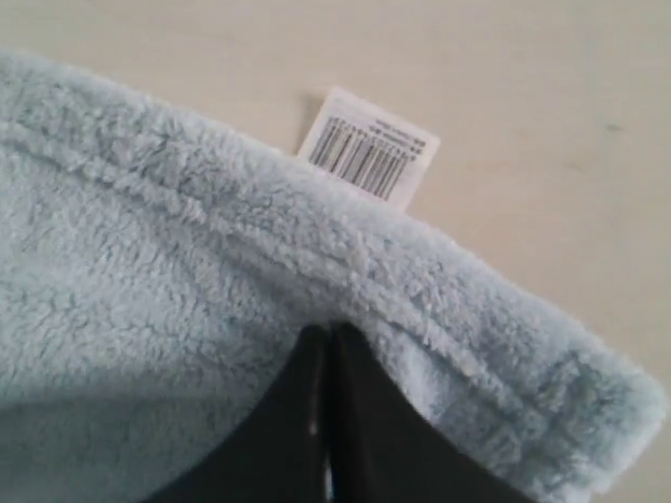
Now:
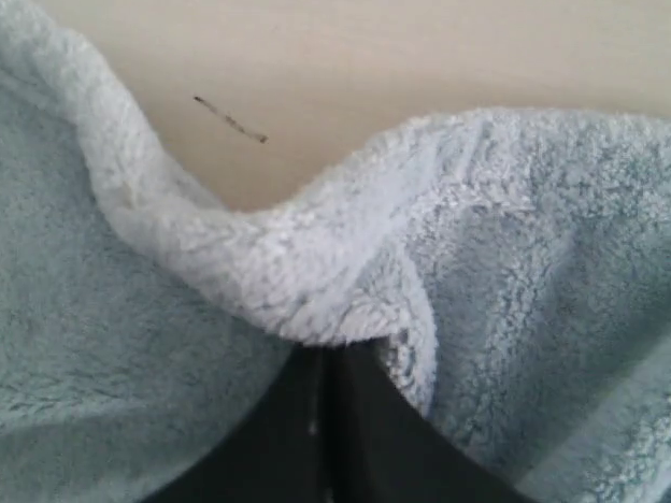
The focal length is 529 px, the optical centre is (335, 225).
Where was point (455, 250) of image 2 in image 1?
out of view
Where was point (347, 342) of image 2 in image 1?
moved
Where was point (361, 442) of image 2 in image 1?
on the gripper
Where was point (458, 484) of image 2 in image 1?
on the gripper
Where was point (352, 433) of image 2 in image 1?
on the gripper
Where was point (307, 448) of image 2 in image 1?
on the gripper
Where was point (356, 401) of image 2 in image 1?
on the gripper
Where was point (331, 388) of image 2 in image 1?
on the gripper
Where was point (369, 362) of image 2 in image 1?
on the gripper
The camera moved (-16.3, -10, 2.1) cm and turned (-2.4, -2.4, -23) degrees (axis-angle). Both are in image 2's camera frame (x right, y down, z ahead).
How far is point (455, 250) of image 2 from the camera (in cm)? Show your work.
Match in image 1: out of view, so can't triangulate
Depth ~ 11.9 cm
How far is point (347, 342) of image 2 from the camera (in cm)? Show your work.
Match in image 1: it moved, so can't triangulate
Depth ~ 10.5 cm
